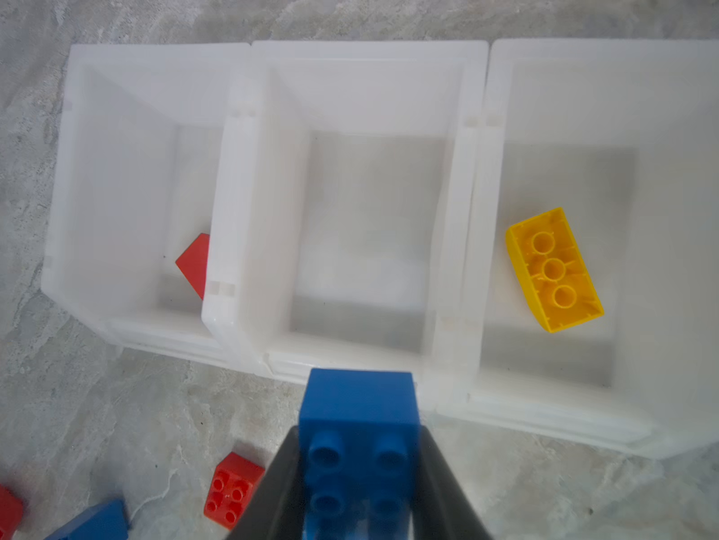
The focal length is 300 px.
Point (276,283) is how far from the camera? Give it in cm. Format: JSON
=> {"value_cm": 19.8}
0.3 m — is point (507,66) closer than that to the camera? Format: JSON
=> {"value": true}
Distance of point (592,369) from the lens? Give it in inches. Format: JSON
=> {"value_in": 7.6}
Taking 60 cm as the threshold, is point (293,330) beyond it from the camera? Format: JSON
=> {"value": false}
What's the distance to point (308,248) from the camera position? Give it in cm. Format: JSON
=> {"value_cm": 23.0}
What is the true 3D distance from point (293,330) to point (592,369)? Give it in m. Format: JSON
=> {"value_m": 0.205}
